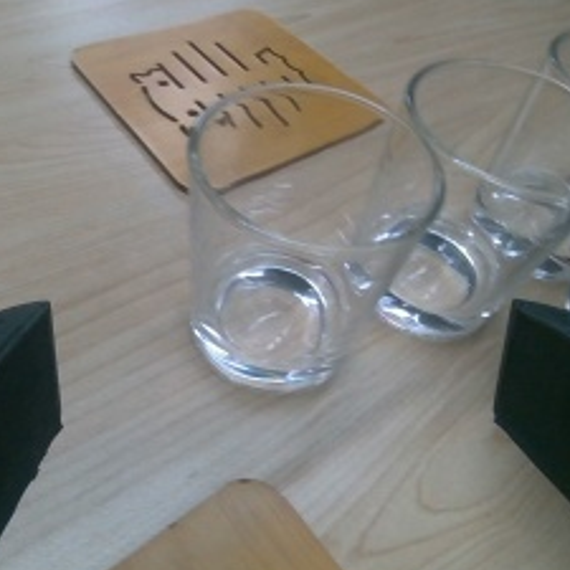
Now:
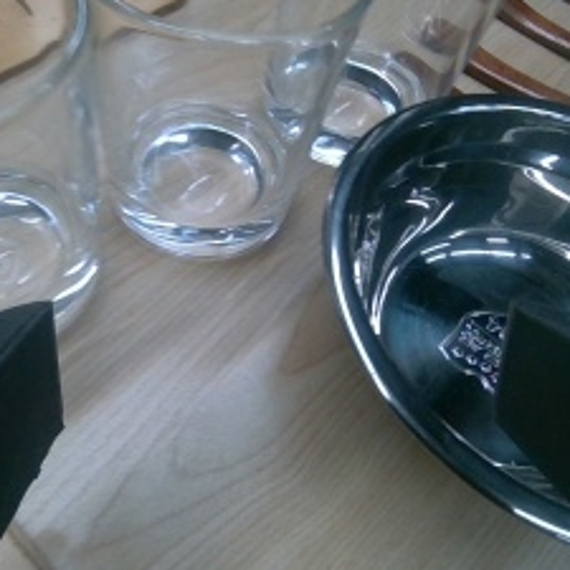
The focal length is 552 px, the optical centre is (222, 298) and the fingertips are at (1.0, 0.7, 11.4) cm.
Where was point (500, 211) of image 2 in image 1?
out of view
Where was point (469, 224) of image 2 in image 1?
out of view
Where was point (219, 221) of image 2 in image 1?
[438, 309]
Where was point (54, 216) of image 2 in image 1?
[323, 297]
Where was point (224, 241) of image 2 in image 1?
[441, 327]
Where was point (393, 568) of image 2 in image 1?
out of view
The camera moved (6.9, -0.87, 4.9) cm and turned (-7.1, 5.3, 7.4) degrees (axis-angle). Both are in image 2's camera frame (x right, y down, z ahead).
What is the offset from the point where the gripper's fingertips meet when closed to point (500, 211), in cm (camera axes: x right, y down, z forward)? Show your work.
Same point in image 1: out of view, so can't triangulate
Depth by eye ≈ 18.6 cm
Right of the camera = (x - centre x) × depth / focal length = (500 - 222) × 18.6 / 552 = 9.4 cm
Down from the camera = (y - centre y) × depth / focal length = (211 - 298) × 18.6 / 552 = -2.9 cm
Offset = (right, down, depth) - fingertips = (9.4, -2.9, 18.6) - (1.0, 0.7, 11.4) = (8.4, -3.6, 7.2) cm
Between the fingers? no
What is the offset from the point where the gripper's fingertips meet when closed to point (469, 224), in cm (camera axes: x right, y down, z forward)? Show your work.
Same point in image 1: out of view, so can't triangulate
Depth by eye ≈ 18.7 cm
Right of the camera = (x - centre x) × depth / focal length = (469 - 222) × 18.7 / 552 = 8.4 cm
Down from the camera = (y - centre y) × depth / focal length = (224 - 298) × 18.7 / 552 = -2.5 cm
Offset = (right, down, depth) - fingertips = (8.4, -2.5, 18.7) - (1.0, 0.7, 11.4) = (7.4, -3.2, 7.3) cm
Between the fingers? no
